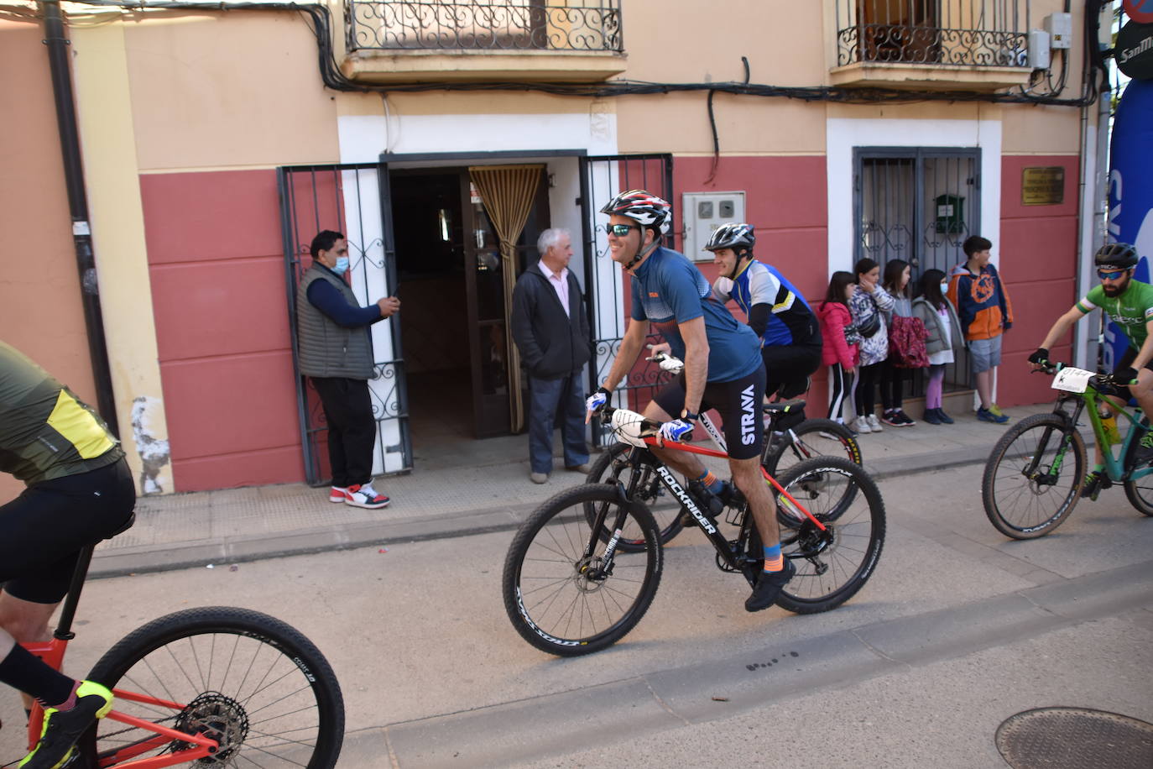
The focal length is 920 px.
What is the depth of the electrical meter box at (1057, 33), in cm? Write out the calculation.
Endpoints: (1058, 12), (1058, 49)
Actual span: about 37.4 cm
Apparent span = 49 - 12 = 37 px
Distance = focal length * actual span / apparent span = 920 * 37.4 / 37 = 929.9 cm
